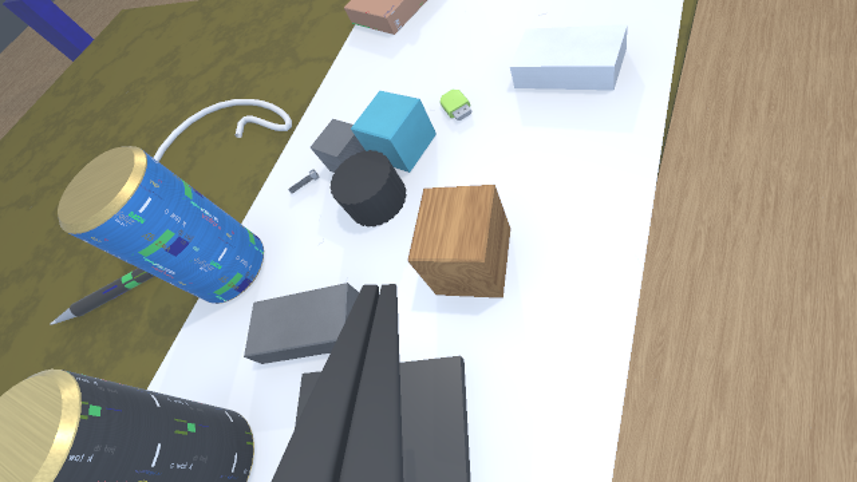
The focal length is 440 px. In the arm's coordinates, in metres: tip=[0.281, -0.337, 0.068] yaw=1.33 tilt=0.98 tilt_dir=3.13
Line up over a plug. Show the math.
Plug: pixel (455, 105)
Going straight down, the gripper lands at: (492, 394)
Error right in the image ≈ -0.005 m
Error up in the image ≈ 0.230 m
Image right, in the arm's axes = (cos(yaw), sin(yaw)) = (cos(1.33), sin(1.33)) = (0.238, 0.971)
Image up, in the arm's axes = (-sin(yaw), cos(yaw)) = (-0.971, 0.238)
Move = error right · image right + error up · image up = -0.005 · (0.238, 0.971) + 0.230 · (-0.971, 0.238) = (-0.225, 0.050) m
Goal = tip + move = (0.281, -0.337) + (-0.225, 0.050) = (0.056, -0.287) m
Length of the move = √((-0.225)² + 0.050²) = 0.230 m
Lined up already (within 0.02 m)? 0.230 ≥ 0.02, so no
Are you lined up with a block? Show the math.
Block: pixel (461, 241)
Going straight down, the gripper lands at: (492, 394)
Error right in the image ≈ 0.001 m
Error up in the image ≈ 0.071 m
Image right, in the arm's axes = (cos(yaw), sin(yaw)) = (cos(1.33), sin(1.33)) = (0.238, 0.971)
Image up, in the arm's axes = (-sin(yaw), cos(yaw)) = (-0.971, 0.238)
Move = error right · image right + error up · image up = 0.001 · (0.238, 0.971) + 0.071 · (-0.971, 0.238) = (-0.069, 0.018) m
Goal = tip + move = (0.281, -0.337) + (-0.069, 0.018) = (0.212, -0.319) m
Length of the move = √((-0.069)² + 0.018²) = 0.071 m
Lined up (within 0.02 m)? 0.071 ≥ 0.02, so no
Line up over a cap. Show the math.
Cap: pixel (368, 188)
Going straight down, the gripper lands at: (492, 394)
Error right in the image ≈ -0.069 m
Error up in the image ≈ 0.145 m
Image right, in the arm's axes = (cos(yaw), sin(yaw)) = (cos(1.33), sin(1.33)) = (0.238, 0.971)
Image up, in the arm's axes = (-sin(yaw), cos(yaw)) = (-0.971, 0.238)
Move = error right · image right + error up · image up = -0.069 · (0.238, 0.971) + 0.145 · (-0.971, 0.238) = (-0.157, -0.032) m
Goal = tip + move = (0.281, -0.337) + (-0.157, -0.032) = (0.124, -0.369) m
Length of the move = √((-0.157)² + (-0.032)²) = 0.160 m
Lined up already (within 0.02 m)? 0.160 ≥ 0.02, so no
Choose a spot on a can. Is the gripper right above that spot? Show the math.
Can: pixel (117, 434)
Going straight down, the gripper lands at: (492, 394)
Error right in the image ≈ -0.154 m
Error up in the image ≈ -0.021 m
Image right, in the arm's axes = (cos(yaw), sin(yaw)) = (cos(1.33), sin(1.33)) = (0.238, 0.971)
Image up, in the arm's axes = (-sin(yaw), cos(yaw)) = (-0.971, 0.238)
Move = error right · image right + error up · image up = -0.154 · (0.238, 0.971) + (-0.021) · (-0.971, 0.238) = (-0.016, -0.155) m
Goal = tip + move = (0.281, -0.337) + (-0.016, -0.155) = (0.265, -0.492) m
Length of the move = √((-0.016)² + (-0.155)²) = 0.156 m
Lined up (within 0.02 m)? 0.156 ≥ 0.02, so no
